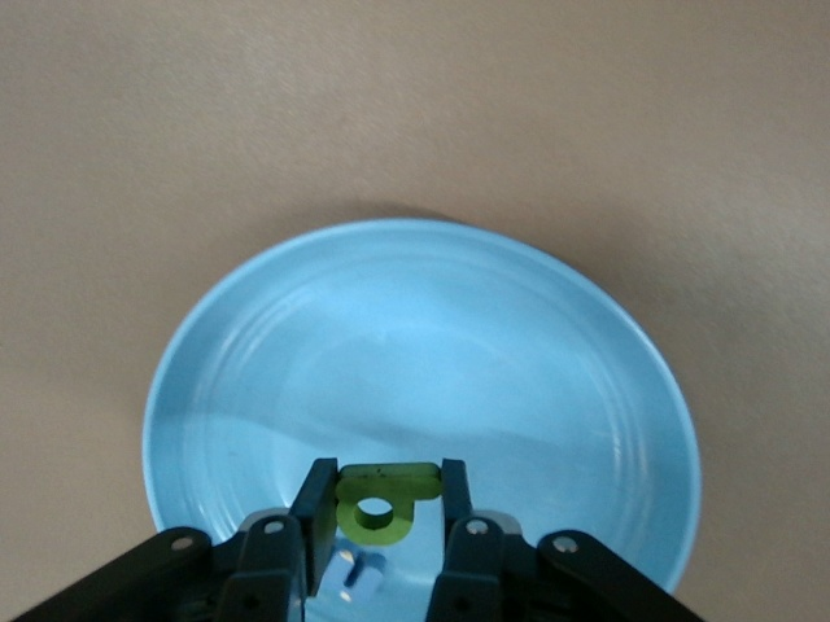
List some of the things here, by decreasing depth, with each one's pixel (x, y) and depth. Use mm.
- blue plastic part: [354, 574]; 212 mm
- blue plate: [388, 340]; 185 mm

